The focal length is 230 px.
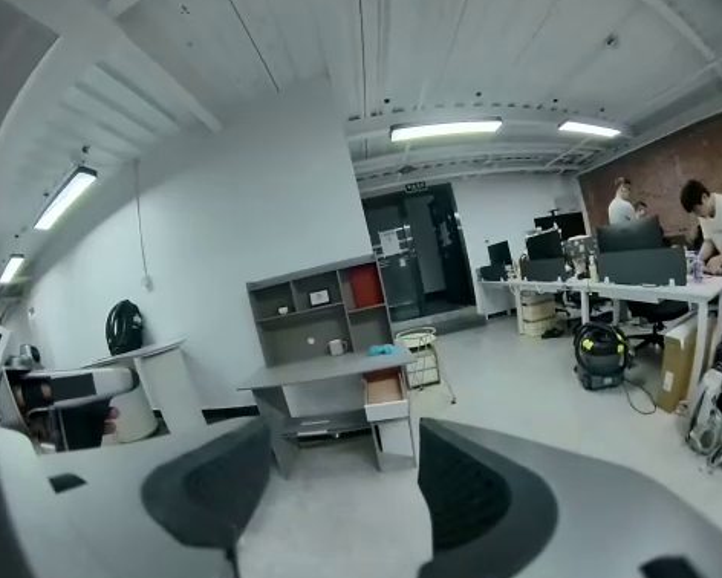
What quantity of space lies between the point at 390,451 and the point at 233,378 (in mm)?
1331

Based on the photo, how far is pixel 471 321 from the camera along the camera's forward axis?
408.9cm

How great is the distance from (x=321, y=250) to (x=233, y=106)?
5.209 feet

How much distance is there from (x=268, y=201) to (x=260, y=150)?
44.7cm

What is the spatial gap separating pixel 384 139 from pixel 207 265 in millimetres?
2562

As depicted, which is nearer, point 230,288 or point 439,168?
point 230,288

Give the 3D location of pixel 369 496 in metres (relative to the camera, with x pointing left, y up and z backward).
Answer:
(-0.068, -1.162, -1.014)

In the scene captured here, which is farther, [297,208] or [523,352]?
[523,352]

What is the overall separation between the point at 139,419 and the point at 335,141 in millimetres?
2698

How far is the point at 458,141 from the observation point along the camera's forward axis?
2.925 meters

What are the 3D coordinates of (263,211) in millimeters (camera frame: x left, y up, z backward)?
(709, 581, -1582)

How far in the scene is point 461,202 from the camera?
4106 mm

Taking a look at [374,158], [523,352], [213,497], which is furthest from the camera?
[374,158]

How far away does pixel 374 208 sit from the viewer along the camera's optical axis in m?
4.322

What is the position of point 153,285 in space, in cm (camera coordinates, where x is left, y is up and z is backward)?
(186.3, 6.5, -162.5)

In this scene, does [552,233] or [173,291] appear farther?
[552,233]

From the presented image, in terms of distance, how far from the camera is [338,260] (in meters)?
1.582

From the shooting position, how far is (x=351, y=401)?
160.3 cm

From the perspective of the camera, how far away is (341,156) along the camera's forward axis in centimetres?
157.2

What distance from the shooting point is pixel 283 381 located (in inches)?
45.75

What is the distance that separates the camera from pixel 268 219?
158.3 centimetres

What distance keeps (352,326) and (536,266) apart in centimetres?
235.0

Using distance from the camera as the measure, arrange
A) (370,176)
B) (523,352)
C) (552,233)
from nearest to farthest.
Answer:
(552,233), (523,352), (370,176)
